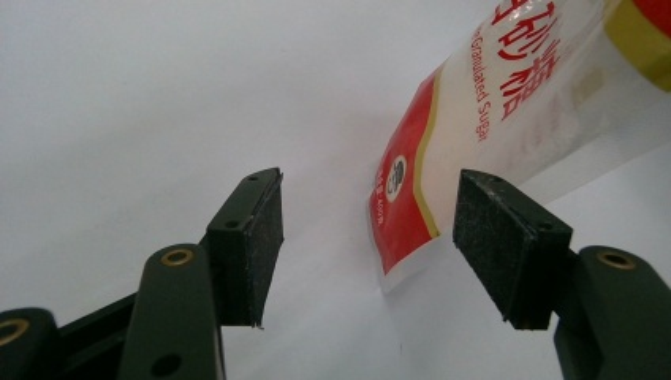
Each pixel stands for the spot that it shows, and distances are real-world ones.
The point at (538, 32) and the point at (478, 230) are 86 mm apart.
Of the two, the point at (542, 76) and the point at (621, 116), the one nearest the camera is the point at (621, 116).
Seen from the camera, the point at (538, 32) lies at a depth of 125 mm.
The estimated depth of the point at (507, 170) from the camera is 96 mm.
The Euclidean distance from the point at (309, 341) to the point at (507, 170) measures 111 mm.
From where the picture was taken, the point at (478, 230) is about 89 mm away.
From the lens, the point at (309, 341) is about 153 mm away.
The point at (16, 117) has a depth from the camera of 164 mm.
